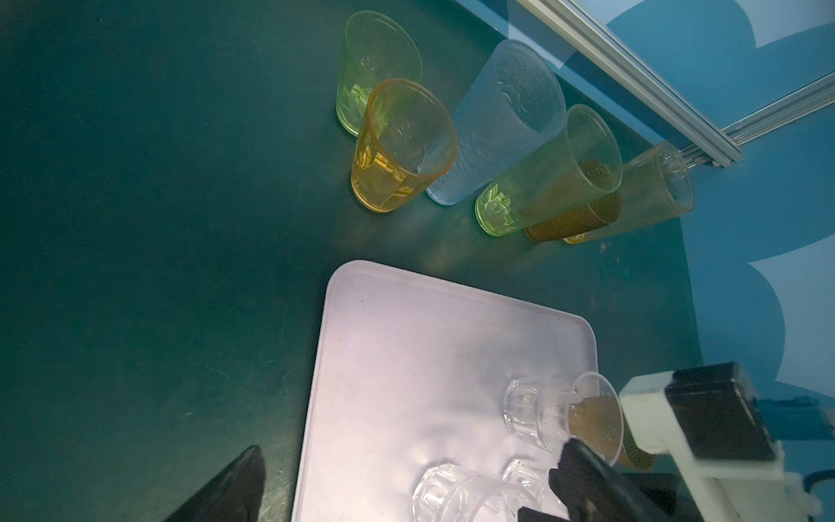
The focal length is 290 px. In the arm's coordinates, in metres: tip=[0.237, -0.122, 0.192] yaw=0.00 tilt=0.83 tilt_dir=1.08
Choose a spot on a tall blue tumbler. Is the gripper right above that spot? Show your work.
Tall blue tumbler: at (509, 116)
Spot straight below the gripper: (313, 402)
Gap right in the image ≈ 0.109 m
Gap up in the image ≈ 0.201 m
Image right, in the arm's axes = (cos(yaw), sin(yaw)) = (cos(0.00), sin(0.00)) = (1.000, 0.000)
Image up, in the arm's axes = (-sin(yaw), cos(yaw)) = (0.000, 1.000)
Move = gap right × image right + gap up × image up = 0.109 × (1.000, 0.000) + 0.201 × (0.000, 1.000) = (0.109, 0.201) m
Target = tip + move = (0.237, -0.122) + (0.109, 0.201) = (0.346, 0.079) m
Distance to move = √(0.109² + 0.201²) = 0.229 m
Lined up (within 0.02 m)? 0.229 ≥ 0.02, so no
